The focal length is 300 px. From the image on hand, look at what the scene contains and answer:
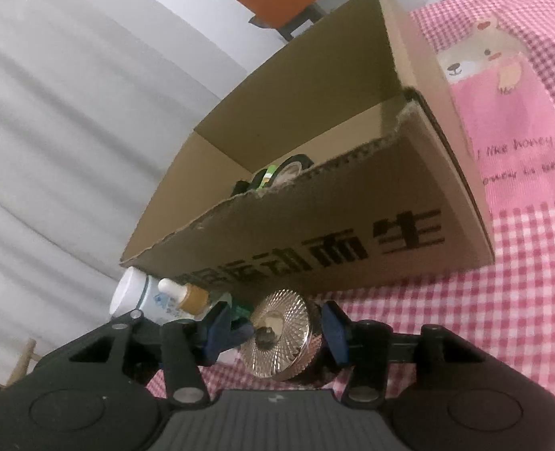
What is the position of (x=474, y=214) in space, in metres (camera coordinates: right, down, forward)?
(0.080, -0.005, 0.104)

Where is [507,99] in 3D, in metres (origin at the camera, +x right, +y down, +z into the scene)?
(0.178, -0.100, 0.167)

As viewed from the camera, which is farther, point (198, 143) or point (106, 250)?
point (106, 250)

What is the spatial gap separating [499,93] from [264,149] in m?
0.29

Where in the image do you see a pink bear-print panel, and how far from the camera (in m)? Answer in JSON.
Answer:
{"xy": [507, 123], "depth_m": 0.161}

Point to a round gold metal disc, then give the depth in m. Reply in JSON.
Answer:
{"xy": [278, 338], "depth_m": 0.143}

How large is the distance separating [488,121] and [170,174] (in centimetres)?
34.3

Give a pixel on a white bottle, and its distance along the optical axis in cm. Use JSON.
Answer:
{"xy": [134, 292], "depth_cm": 23.8}

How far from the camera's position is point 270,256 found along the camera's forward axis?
0.571ft

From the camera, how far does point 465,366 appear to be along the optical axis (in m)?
0.06

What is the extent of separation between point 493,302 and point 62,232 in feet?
4.04

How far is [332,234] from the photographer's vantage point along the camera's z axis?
137 mm

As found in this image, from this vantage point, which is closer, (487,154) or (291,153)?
(487,154)

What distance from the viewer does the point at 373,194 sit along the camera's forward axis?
10.6cm

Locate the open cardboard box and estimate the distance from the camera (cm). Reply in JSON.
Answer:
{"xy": [318, 220], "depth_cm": 12.9}

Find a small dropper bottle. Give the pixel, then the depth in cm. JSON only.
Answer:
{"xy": [184, 294], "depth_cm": 19.4}

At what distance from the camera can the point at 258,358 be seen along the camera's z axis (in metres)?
0.14

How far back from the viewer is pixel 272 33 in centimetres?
150.3

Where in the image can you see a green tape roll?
(266, 179)

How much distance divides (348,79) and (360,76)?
0.01 metres

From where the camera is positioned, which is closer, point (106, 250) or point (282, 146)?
point (282, 146)

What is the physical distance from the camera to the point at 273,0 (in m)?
0.85

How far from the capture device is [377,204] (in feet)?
0.36
